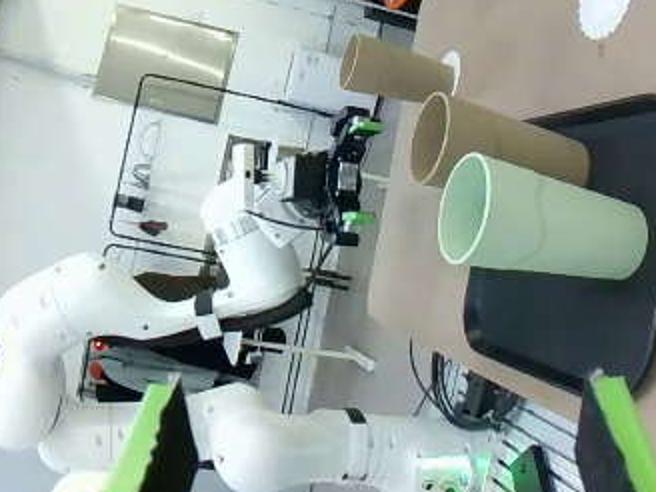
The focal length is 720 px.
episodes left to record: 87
(1) Work out how far the tray at [643, 271] is from the camera's viewpoint. Use metres.
Solution: 0.557
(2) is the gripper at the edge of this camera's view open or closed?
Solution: It's open, with its fingers wide apart.
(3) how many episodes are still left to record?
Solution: 87 episodes
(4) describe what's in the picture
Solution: A sideways view of a lab with a white robot arm next to a brown table that holds two tan cups, a pale green cup and a dark tray.
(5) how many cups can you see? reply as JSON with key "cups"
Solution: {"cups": 3}
